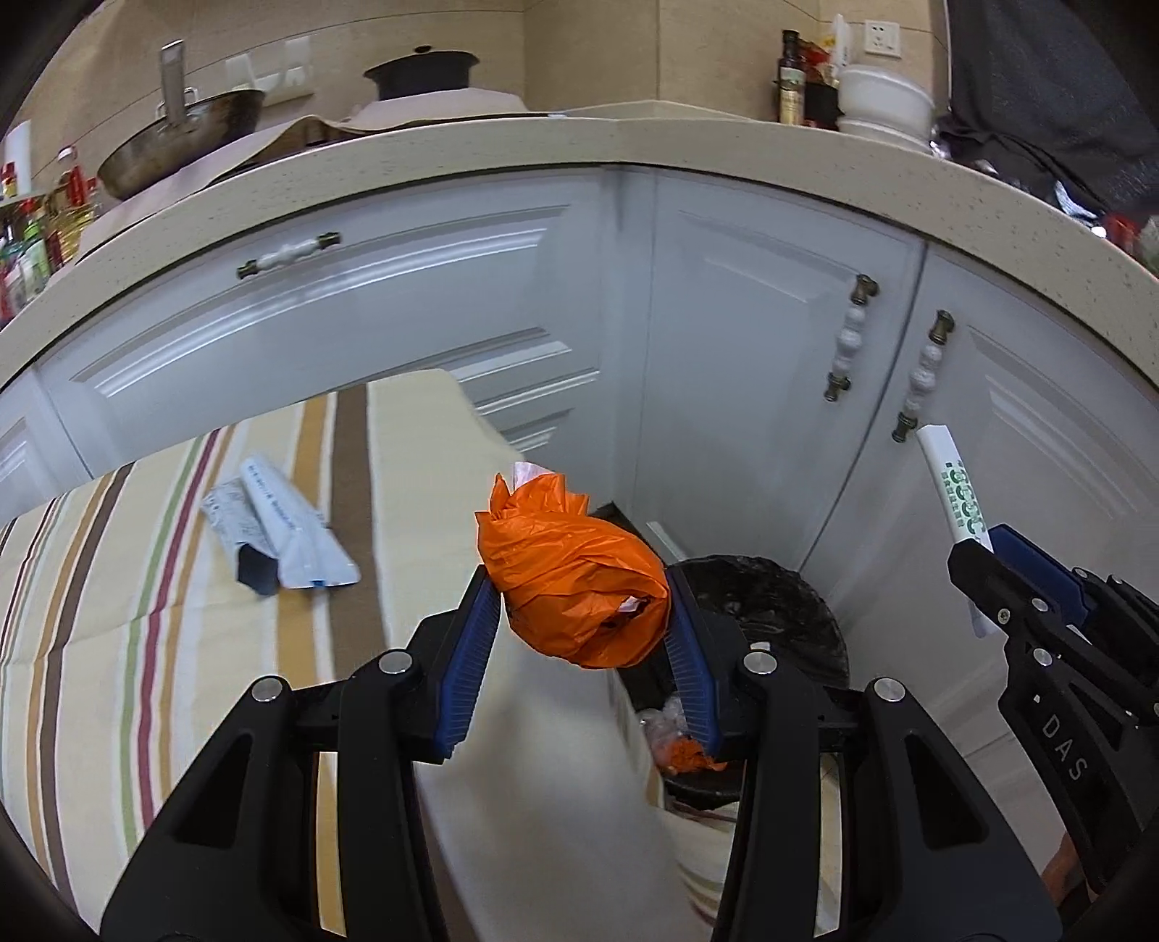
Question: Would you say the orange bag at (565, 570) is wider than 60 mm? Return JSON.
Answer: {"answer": false}

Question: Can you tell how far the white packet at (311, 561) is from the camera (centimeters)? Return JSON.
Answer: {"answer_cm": 18.8}

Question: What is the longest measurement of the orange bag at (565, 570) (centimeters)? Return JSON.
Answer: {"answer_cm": 5.3}

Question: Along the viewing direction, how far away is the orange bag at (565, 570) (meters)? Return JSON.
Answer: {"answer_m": 0.100}

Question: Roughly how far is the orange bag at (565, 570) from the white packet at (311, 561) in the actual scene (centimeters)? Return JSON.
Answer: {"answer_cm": 15.7}

